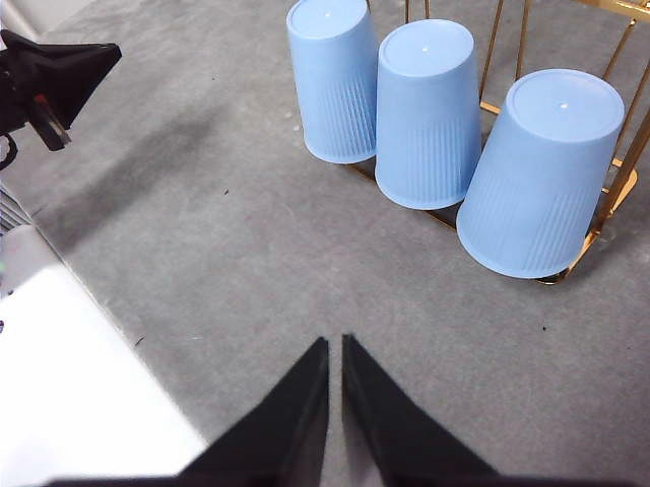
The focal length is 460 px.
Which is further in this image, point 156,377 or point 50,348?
point 50,348

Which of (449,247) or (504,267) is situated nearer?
(504,267)

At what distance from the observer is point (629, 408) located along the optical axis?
11.15 inches

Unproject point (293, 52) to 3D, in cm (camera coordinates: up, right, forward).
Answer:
(13.2, -2.8, 31.9)

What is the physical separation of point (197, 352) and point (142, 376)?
4.7 cm

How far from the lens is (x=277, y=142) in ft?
1.537

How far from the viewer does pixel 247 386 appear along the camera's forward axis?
34.2cm

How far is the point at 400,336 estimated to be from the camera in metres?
0.337

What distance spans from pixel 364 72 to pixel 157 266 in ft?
0.820

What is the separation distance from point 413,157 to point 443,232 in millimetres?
97

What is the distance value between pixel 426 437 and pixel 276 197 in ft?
1.213

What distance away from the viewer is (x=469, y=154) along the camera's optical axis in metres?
0.304

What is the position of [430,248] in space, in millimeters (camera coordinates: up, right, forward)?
(-5, 78, 369)

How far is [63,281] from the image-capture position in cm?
43.1

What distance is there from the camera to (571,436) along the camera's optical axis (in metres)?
0.282

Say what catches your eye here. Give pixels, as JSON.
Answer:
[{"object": "cupholder", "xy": [622, 194]}]

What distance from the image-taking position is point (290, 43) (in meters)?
0.317

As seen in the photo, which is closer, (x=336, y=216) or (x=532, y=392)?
(x=532, y=392)
